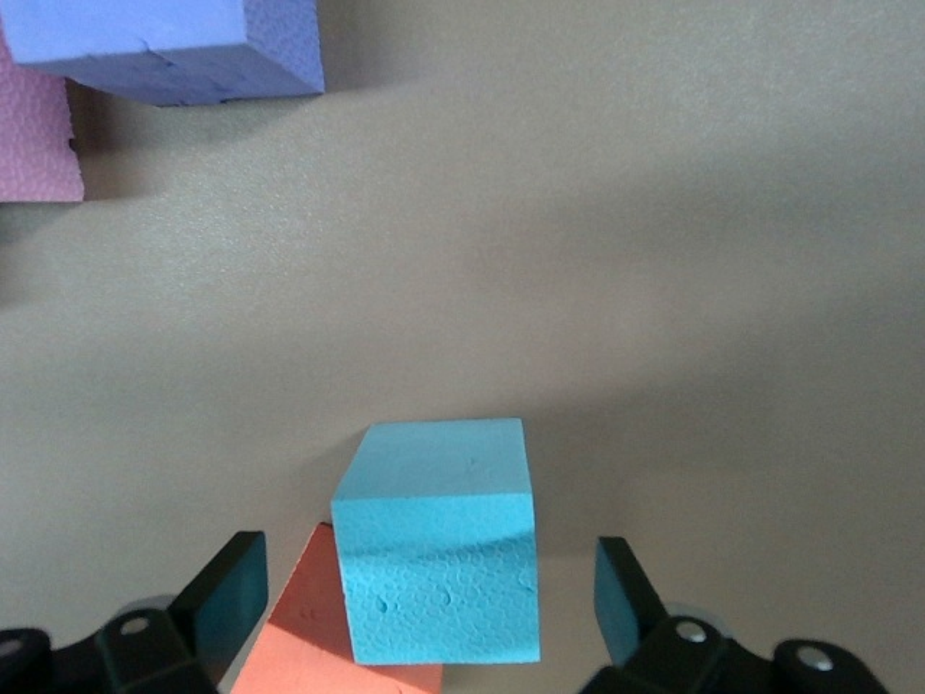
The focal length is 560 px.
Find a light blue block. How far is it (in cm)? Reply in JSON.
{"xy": [431, 506], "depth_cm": 16.2}
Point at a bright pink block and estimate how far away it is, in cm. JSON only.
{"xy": [39, 172], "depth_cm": 18.7}
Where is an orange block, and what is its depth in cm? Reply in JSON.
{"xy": [304, 654], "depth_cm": 17.8}
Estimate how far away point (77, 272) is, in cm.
21.2
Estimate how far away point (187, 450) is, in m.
0.228
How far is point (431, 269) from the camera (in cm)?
20.5
